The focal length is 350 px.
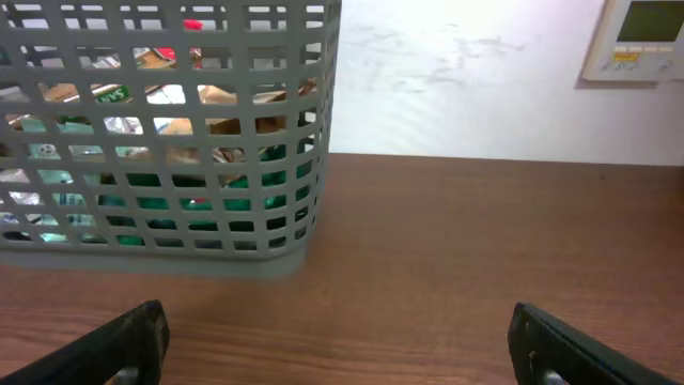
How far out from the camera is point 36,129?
0.816ft

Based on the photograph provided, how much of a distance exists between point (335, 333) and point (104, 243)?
235mm

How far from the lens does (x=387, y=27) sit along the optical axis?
513 millimetres

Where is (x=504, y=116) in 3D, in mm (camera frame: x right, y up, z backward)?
(275, 124, -570)

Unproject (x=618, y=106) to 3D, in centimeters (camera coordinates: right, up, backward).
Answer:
(44.6, 13.5, -54.7)

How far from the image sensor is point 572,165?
1.938 ft

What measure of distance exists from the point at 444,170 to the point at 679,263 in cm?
29.7

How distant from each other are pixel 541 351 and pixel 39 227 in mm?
393

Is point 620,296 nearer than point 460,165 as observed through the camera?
Yes

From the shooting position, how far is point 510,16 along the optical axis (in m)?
0.493

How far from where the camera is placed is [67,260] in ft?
1.144

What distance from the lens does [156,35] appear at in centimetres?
20.4

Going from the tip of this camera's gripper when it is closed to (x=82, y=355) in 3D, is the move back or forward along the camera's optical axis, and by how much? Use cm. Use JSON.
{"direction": "back", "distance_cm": 3.0}

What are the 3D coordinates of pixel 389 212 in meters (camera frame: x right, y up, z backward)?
(0.066, -0.028, -0.455)

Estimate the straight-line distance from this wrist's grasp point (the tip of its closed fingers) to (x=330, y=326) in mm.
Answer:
217

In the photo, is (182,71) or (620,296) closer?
(182,71)

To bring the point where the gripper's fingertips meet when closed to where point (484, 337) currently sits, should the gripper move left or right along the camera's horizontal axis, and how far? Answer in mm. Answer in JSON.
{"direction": "right", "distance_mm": 122}

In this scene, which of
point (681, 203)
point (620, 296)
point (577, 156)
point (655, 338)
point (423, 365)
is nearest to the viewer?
point (423, 365)

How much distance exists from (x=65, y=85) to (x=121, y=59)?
0.057m

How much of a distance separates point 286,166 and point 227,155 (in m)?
0.046

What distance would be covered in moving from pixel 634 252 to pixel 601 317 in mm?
131

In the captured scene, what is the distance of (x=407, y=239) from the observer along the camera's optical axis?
0.404 metres

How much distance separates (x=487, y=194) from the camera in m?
0.498

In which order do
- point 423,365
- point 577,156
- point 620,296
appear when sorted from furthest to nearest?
1. point 577,156
2. point 620,296
3. point 423,365

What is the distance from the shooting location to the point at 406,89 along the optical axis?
22.01 inches

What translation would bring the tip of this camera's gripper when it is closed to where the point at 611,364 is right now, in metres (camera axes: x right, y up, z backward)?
(0.050, 0.003, 0.032)

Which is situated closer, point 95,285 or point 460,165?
point 95,285
